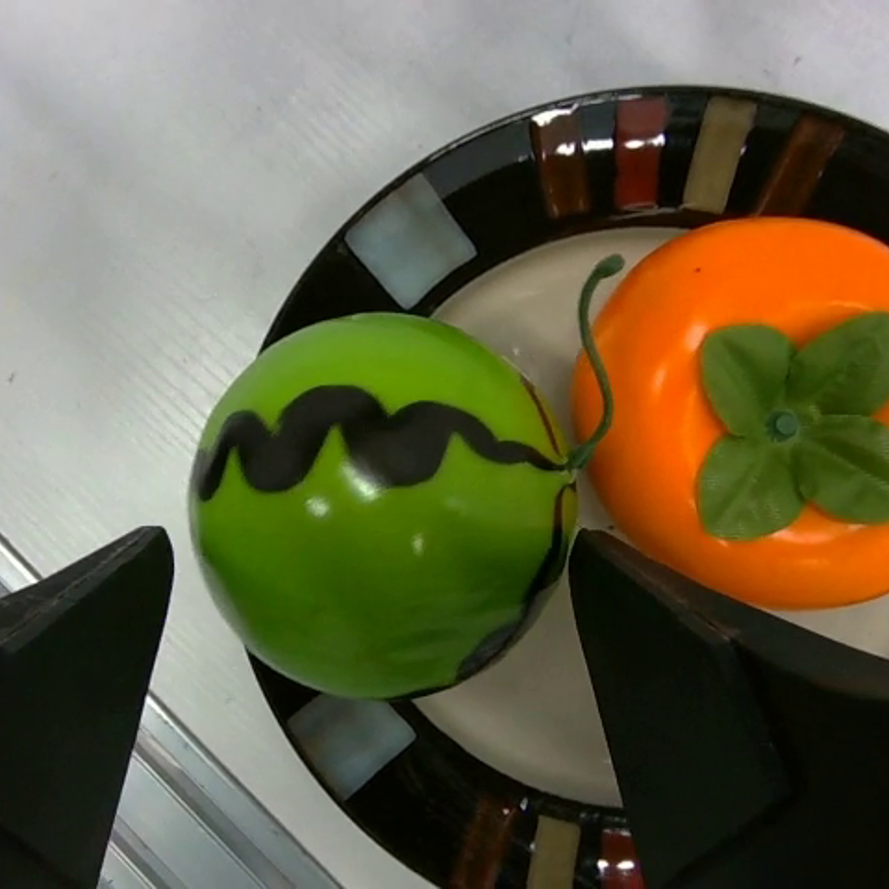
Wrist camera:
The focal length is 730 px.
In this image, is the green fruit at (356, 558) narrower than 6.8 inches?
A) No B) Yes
B
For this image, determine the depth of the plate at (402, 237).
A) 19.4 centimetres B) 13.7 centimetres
A
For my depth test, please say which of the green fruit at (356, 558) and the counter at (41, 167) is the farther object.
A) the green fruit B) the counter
B
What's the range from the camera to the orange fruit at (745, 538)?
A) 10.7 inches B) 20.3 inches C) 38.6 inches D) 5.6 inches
D
